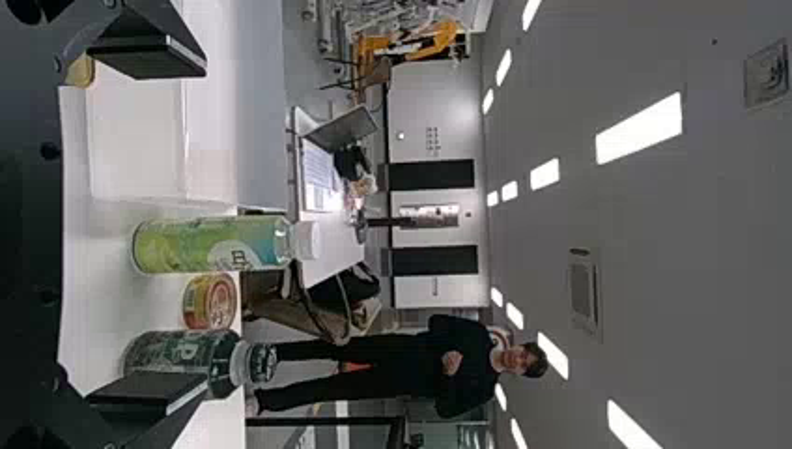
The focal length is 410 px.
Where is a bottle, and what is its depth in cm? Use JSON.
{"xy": [226, 244], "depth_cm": 38.5}
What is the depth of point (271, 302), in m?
1.63
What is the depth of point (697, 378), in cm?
243.3
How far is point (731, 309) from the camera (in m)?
2.12
